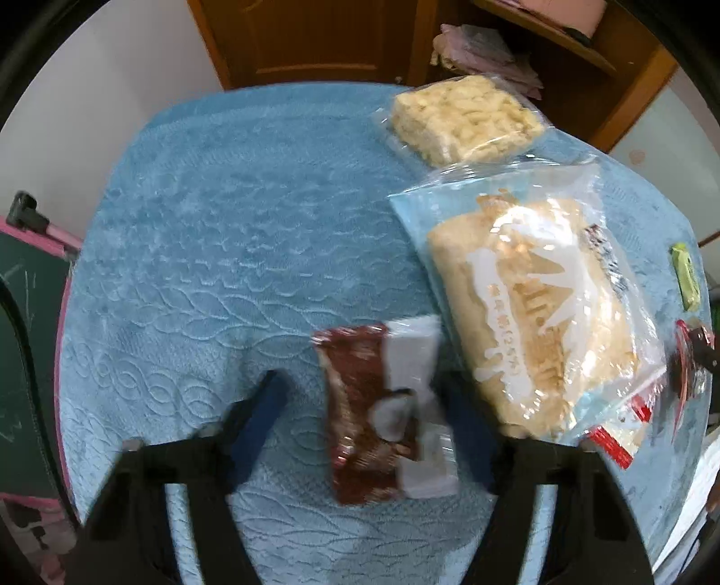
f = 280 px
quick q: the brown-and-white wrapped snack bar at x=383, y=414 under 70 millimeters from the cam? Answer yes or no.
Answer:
no
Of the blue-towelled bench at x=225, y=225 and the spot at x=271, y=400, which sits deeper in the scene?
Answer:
blue-towelled bench at x=225, y=225
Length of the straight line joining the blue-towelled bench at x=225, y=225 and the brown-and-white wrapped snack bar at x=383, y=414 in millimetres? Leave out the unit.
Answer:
113
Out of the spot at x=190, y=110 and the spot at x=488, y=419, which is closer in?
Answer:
spot at x=488, y=419
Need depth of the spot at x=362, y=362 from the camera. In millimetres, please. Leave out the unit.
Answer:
102
